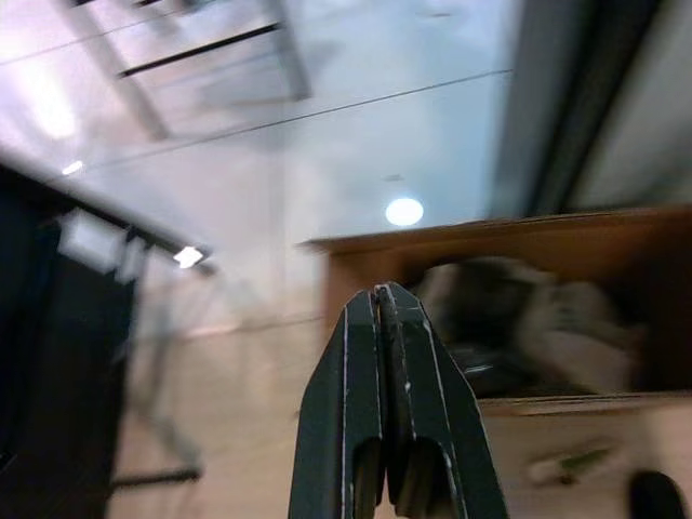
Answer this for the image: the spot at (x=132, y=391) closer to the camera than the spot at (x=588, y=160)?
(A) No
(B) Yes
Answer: A
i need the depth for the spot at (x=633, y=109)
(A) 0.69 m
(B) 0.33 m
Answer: B
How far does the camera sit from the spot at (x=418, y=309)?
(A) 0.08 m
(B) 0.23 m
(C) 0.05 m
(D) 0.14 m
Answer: A
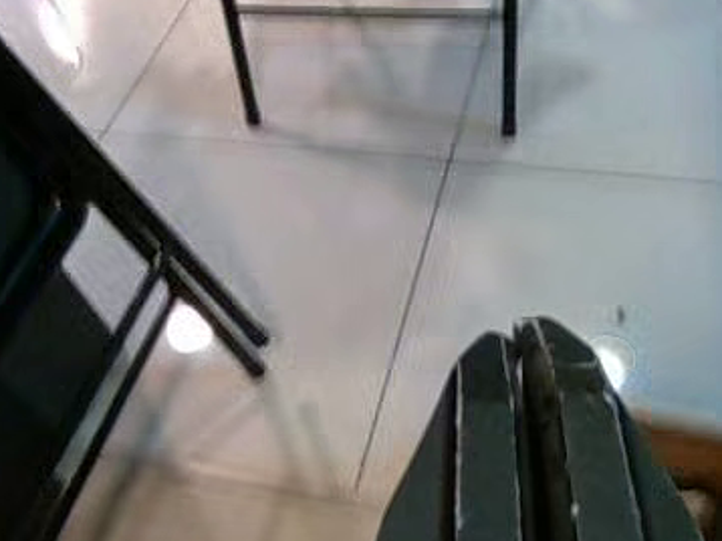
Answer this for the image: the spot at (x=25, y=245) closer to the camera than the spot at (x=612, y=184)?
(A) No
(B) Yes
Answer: B
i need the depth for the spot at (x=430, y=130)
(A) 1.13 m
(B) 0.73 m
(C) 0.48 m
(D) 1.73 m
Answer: A
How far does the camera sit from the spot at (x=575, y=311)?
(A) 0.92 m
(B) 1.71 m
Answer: A
